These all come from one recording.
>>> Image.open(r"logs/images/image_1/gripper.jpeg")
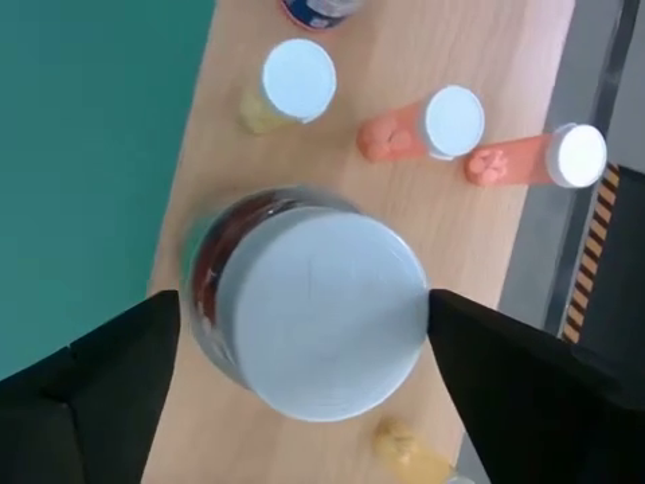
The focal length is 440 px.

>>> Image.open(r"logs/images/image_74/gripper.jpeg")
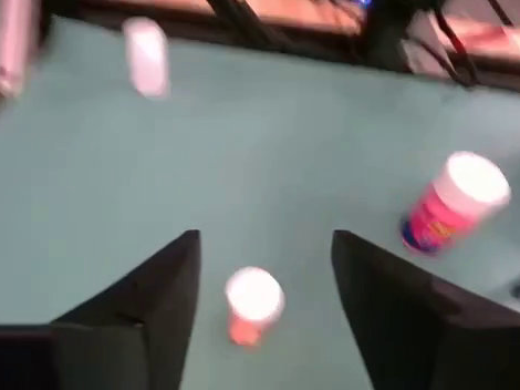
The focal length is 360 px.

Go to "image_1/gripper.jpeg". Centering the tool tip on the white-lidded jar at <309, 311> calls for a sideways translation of 0.3 cm left.
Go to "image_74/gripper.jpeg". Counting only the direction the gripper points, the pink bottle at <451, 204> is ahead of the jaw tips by 11.2 cm.
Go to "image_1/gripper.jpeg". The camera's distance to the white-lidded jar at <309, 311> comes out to 9.3 cm.
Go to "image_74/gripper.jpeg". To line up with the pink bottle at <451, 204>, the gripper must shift right.
